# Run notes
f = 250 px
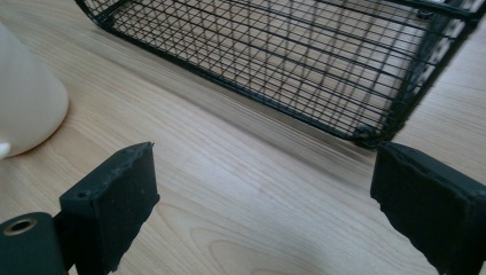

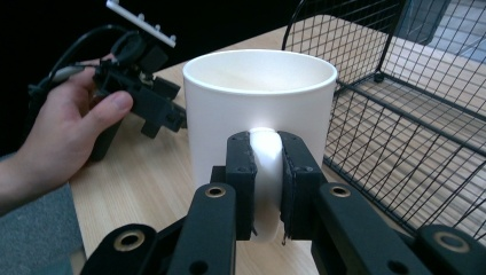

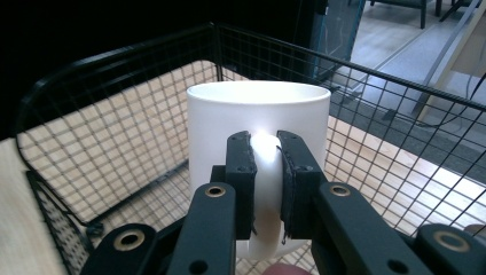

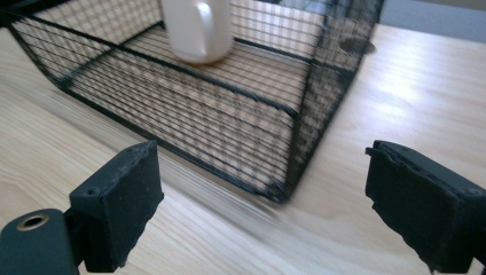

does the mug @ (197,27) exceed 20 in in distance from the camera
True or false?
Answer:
False
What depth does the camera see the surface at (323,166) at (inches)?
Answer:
Approximately 9 in
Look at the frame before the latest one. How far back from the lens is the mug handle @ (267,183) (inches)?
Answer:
Approximately 3 in
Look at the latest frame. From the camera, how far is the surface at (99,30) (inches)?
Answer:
Approximately 17 in
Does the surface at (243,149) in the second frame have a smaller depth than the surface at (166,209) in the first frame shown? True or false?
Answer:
True
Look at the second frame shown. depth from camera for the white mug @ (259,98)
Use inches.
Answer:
Approximately 4 in
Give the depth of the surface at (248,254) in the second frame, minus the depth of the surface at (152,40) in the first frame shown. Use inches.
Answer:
-2 in
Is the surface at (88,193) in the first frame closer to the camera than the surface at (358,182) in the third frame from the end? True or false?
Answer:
True
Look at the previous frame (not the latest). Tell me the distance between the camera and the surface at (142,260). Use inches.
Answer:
Approximately 2 in
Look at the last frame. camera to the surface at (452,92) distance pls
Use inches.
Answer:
Approximately 11 in
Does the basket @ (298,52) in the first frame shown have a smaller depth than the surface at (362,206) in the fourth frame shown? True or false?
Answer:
False
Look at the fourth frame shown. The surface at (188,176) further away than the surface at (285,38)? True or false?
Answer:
False
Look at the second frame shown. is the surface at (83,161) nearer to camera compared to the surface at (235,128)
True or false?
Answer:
False
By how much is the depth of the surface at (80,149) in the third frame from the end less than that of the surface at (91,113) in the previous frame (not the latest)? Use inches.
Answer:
7 in
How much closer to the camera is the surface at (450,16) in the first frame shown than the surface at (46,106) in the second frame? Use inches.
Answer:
6 in
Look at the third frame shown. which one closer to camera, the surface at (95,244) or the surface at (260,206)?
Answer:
The surface at (260,206)
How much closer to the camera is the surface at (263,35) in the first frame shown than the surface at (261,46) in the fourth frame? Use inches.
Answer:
4 in
